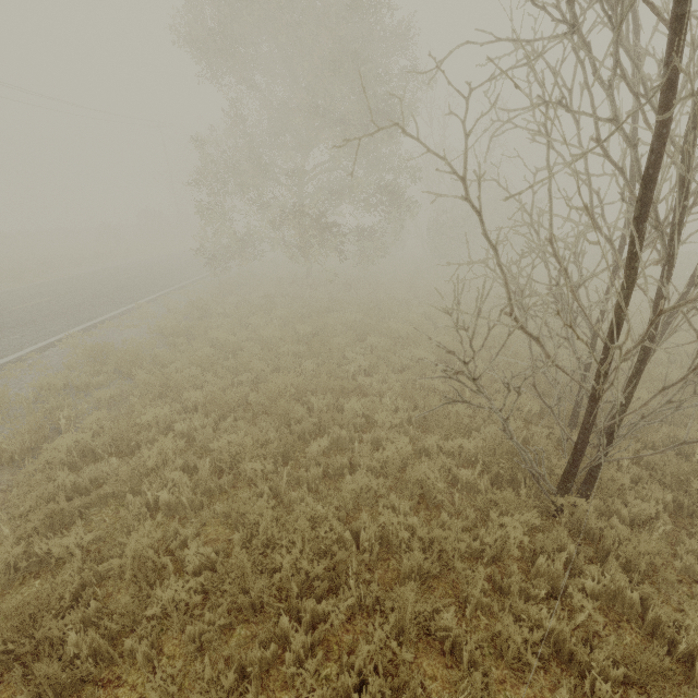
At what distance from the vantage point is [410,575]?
13.2ft

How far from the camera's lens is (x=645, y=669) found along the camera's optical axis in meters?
3.09

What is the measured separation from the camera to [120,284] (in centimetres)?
1700

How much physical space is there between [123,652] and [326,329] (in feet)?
27.0

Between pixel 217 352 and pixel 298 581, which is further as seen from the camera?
pixel 217 352

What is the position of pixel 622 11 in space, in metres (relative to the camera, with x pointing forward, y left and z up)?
(2.92, -2.29, 2.83)

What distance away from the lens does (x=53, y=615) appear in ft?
11.3

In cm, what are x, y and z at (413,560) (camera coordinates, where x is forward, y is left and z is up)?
(393, -73, -237)

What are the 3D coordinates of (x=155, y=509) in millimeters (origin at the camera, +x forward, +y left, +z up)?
(4977, 2760, -2294)

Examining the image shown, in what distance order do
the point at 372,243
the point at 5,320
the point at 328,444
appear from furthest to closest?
the point at 372,243, the point at 5,320, the point at 328,444

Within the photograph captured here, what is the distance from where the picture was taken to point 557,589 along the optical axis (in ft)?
12.9

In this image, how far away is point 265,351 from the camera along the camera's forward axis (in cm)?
912

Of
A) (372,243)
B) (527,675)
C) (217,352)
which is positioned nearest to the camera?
(527,675)

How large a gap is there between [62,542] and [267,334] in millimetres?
7048

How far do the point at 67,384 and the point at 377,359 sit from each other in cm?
734

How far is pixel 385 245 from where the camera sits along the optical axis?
1770cm

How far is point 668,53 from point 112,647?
21.8 feet

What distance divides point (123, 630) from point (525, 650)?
388 cm

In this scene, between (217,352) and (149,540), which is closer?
(149,540)

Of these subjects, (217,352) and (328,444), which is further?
(217,352)

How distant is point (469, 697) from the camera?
9.11 feet

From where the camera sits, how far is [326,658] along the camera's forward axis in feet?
11.1
